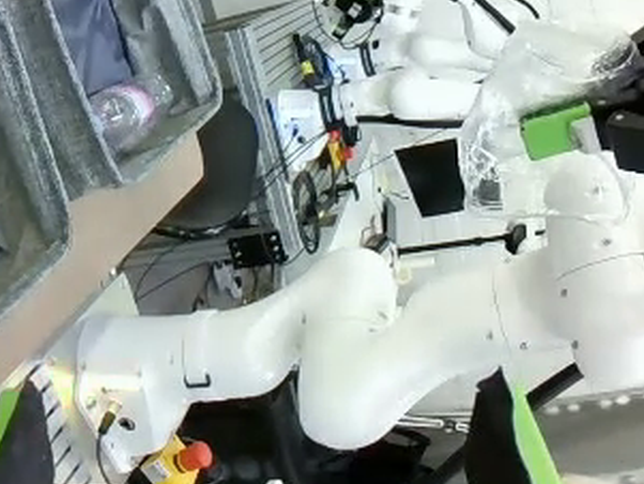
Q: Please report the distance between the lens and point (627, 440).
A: 3649 millimetres
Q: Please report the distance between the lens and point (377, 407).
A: 820 millimetres
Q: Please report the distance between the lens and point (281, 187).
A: 2016 millimetres
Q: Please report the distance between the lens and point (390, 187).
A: 3012 millimetres
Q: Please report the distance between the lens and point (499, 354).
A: 804 millimetres
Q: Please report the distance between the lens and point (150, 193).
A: 914 millimetres
